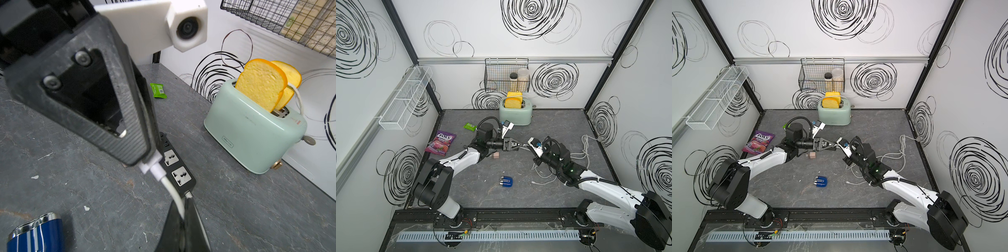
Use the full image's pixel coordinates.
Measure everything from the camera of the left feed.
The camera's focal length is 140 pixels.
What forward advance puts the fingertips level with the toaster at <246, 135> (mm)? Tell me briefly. Close to 248 mm.
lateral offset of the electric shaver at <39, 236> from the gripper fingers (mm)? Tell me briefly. For the electric shaver at <39, 236>: 196 mm left.
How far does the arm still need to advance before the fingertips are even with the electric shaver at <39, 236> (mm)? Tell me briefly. Roughly 44 mm.
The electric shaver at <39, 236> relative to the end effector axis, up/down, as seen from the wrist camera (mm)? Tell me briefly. 125 mm down.
